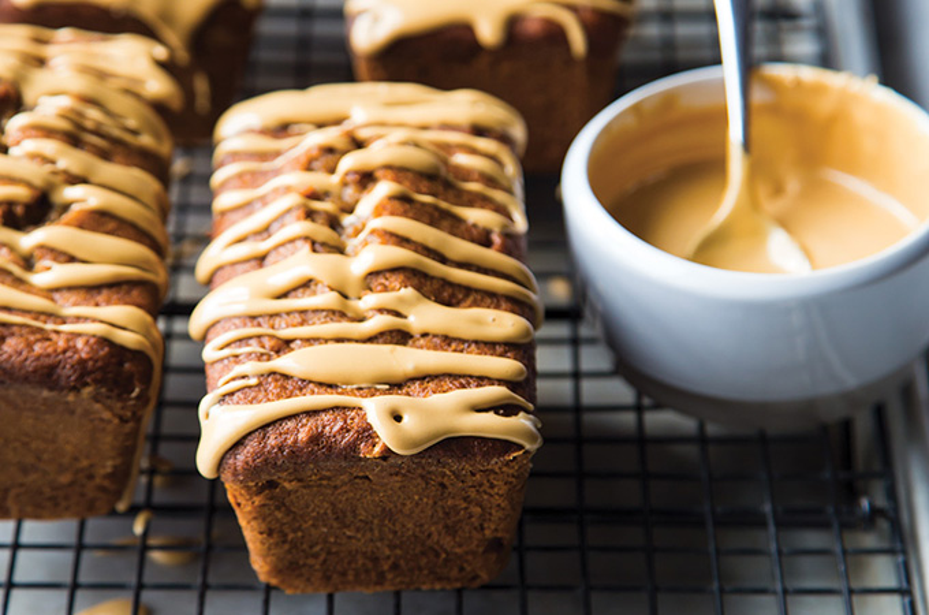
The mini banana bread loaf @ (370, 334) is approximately eight centimetres in width.
